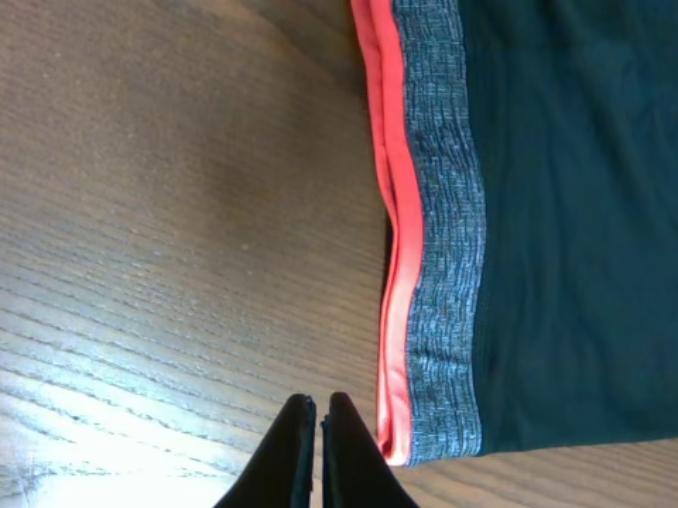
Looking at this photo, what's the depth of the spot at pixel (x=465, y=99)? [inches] In this image, the depth of the spot at pixel (x=465, y=99) is roughly 8.8 in.
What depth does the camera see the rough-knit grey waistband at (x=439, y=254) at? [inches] The rough-knit grey waistband at (x=439, y=254) has a depth from the camera of 8.4 in.
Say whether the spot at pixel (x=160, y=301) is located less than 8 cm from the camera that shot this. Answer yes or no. no
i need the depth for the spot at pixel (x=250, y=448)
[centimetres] The spot at pixel (x=250, y=448) has a depth from the camera of 20.1 cm.
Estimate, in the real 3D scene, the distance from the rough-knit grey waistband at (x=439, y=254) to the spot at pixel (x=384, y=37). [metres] The 3D distance between the rough-knit grey waistband at (x=439, y=254) and the spot at pixel (x=384, y=37) comes to 0.101 m.
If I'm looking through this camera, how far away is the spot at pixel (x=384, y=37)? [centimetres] The spot at pixel (x=384, y=37) appears at a camera distance of 20.5 cm.
